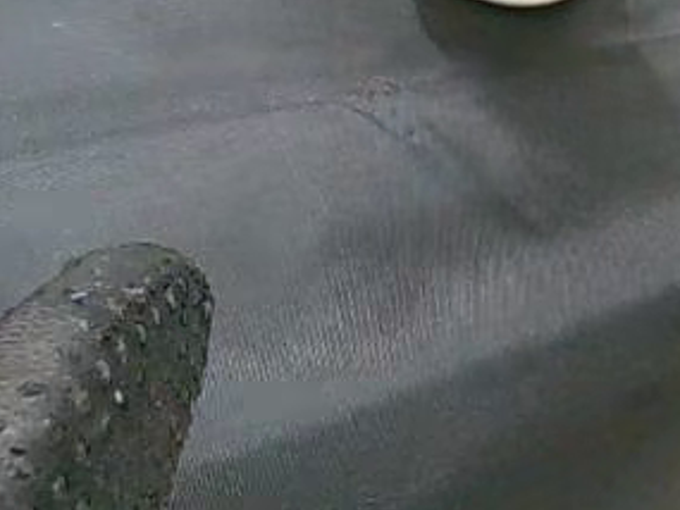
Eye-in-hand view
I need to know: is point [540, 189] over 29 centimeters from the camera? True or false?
false
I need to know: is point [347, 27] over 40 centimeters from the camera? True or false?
false
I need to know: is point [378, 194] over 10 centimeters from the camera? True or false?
true
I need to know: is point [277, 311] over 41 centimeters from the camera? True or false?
false
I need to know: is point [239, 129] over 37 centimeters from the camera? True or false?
false
